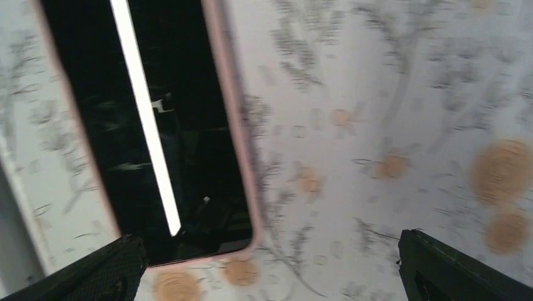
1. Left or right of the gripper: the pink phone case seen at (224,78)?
left
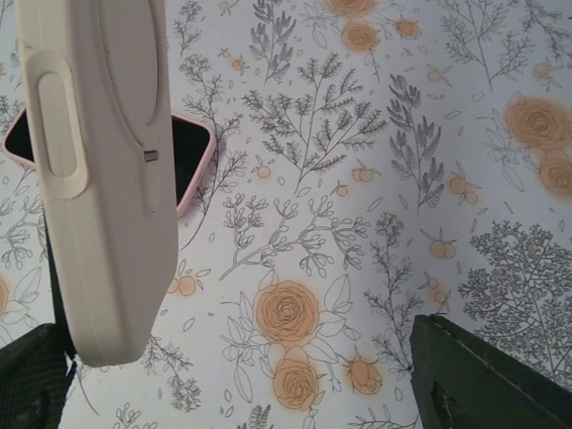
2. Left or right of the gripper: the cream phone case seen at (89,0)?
left
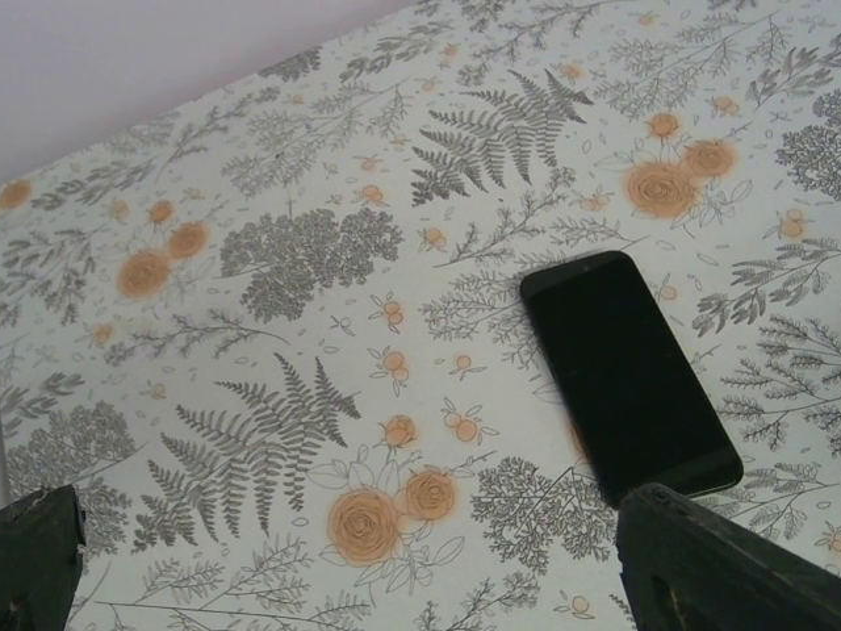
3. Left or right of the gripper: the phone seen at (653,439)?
right
